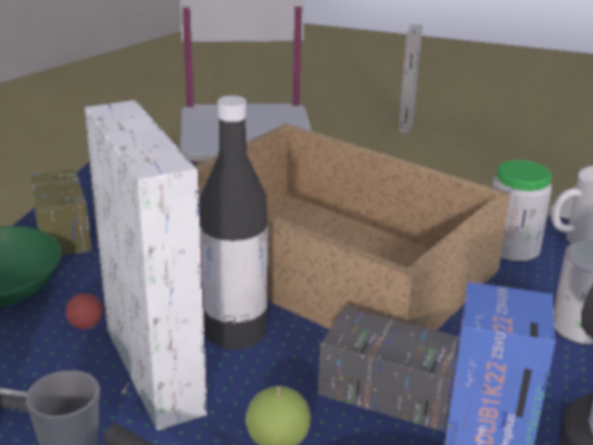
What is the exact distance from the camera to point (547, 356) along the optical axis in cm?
69.9

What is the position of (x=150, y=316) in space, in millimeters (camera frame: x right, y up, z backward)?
(-141, -91, -811)

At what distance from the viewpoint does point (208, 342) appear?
1013mm

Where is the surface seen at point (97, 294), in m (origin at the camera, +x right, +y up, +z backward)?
(-0.259, -0.095, -1.097)

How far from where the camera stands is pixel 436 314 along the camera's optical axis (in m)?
1.029

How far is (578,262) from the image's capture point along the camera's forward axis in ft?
3.230

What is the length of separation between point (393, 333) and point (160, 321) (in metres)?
0.260

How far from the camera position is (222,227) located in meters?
0.922

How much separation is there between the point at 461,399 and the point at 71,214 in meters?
0.637

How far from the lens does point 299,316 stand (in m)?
1.064

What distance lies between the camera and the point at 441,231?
1.188 metres

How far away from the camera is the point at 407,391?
2.896 feet

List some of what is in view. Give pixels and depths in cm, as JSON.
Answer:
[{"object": "box", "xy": [388, 367], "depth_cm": 87.8}, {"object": "cup", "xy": [68, 431], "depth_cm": 77.6}, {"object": "ball", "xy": [83, 311], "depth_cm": 100.7}]

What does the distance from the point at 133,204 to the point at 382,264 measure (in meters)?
0.312
